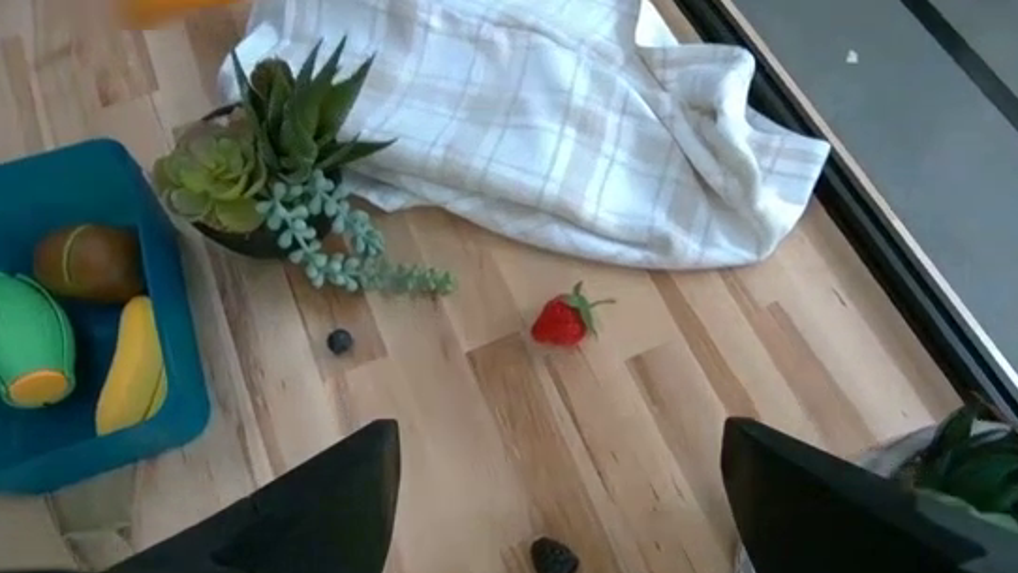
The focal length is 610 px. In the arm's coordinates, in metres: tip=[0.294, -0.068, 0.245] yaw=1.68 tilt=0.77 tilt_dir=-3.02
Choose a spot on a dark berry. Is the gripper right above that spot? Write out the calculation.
Dark berry: at (553, 560)
Where the gripper would land: (534, 552)
Error right in the image ≈ 0.010 m
Error up in the image ≈ -0.005 m
Image right, in the arm's axes = (cos(yaw), sin(yaw)) = (cos(1.68), sin(1.68)) = (-0.109, 0.994)
Image up, in the arm's axes = (-sin(yaw), cos(yaw)) = (-0.994, -0.109)
Move = error right × image right + error up × image up = 0.010 × (-0.109, 0.994) + (-0.005) × (-0.994, -0.109) = (0.004, 0.010) m
New position = tip + move = (0.294, -0.068) + (0.004, 0.010) = (0.298, -0.058) m
Distance to move = √(0.004² + 0.010²) = 0.011 m
Lined up (within 0.02 m)? 0.011 < 0.02, so yes
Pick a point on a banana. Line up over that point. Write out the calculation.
Banana: at (132, 367)
Where the gripper would land: (534, 552)
Error right in the image ≈ -0.230 m
Error up in the image ≈ 0.095 m
Image right, in the arm's axes = (cos(yaw), sin(yaw)) = (cos(1.68), sin(1.68)) = (-0.109, 0.994)
Image up, in the arm's axes = (-sin(yaw), cos(yaw)) = (-0.994, -0.109)
Move = error right × image right + error up × image up = -0.230 × (-0.109, 0.994) + 0.095 × (-0.994, -0.109) = (-0.069, -0.239) m
New position = tip + move = (0.294, -0.068) + (-0.069, -0.239) = (0.225, -0.307) m
Distance to move = √((-0.069)² + (-0.239)²) = 0.249 m
Already lined up (within 0.02 m)? 0.249 ≥ 0.02, so no
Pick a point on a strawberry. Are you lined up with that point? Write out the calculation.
Strawberry: at (558, 320)
Where the gripper would land: (534, 552)
Error right in the image ≈ 0.014 m
Error up in the image ≈ 0.132 m
Image right, in the arm's axes = (cos(yaw), sin(yaw)) = (cos(1.68), sin(1.68)) = (-0.109, 0.994)
Image up, in the arm's axes = (-sin(yaw), cos(yaw)) = (-0.994, -0.109)
Move = error right × image right + error up × image up = 0.014 × (-0.109, 0.994) + 0.132 × (-0.994, -0.109) = (-0.133, 0.000) m
New position = tip + move = (0.294, -0.068) + (-0.133, 0.000) = (0.161, -0.068) m
Distance to move = √((-0.133)² + 0.000²) = 0.133 m
Lined up (within 0.02 m)? 0.133 ≥ 0.02, so no
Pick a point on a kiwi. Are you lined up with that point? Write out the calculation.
Kiwi: at (87, 260)
Where the gripper would land: (534, 552)
Error right in the image ≈ -0.261 m
Error up in the image ≈ 0.154 m
Image right, in the arm's axes = (cos(yaw), sin(yaw)) = (cos(1.68), sin(1.68)) = (-0.109, 0.994)
Image up, in the arm's axes = (-sin(yaw), cos(yaw)) = (-0.994, -0.109)
Move = error right × image right + error up × image up = -0.261 × (-0.109, 0.994) + 0.154 × (-0.994, -0.109) = (-0.125, -0.276) m
New position = tip + move = (0.294, -0.068) + (-0.125, -0.276) = (0.169, -0.344) m
Distance to move = √((-0.125)² + (-0.276)²) = 0.303 m
Lined up (within 0.02 m)? 0.303 ≥ 0.02, so no
